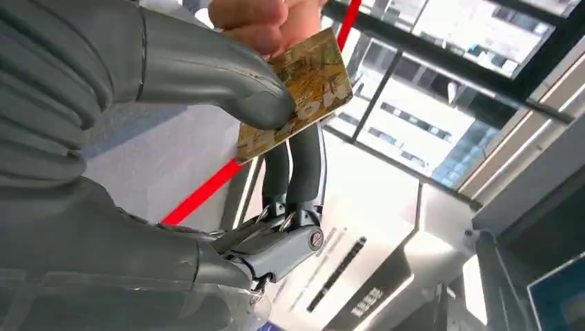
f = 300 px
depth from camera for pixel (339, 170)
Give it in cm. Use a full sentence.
The distance between the lens and pixel (339, 170) is 369.9 cm.
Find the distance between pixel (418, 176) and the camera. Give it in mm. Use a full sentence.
Pixel (418, 176) lies at roughly 4131 mm from the camera.
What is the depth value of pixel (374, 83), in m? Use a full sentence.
Pixel (374, 83) sits 3.974 m from the camera.
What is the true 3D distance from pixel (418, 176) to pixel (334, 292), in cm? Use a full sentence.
The vector from pixel (418, 176) to pixel (334, 292) has a length of 197.6 cm.
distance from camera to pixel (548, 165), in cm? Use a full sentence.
Seen from the camera, pixel (548, 165) lies at a depth of 288.7 cm.
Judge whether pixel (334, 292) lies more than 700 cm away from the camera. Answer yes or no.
no
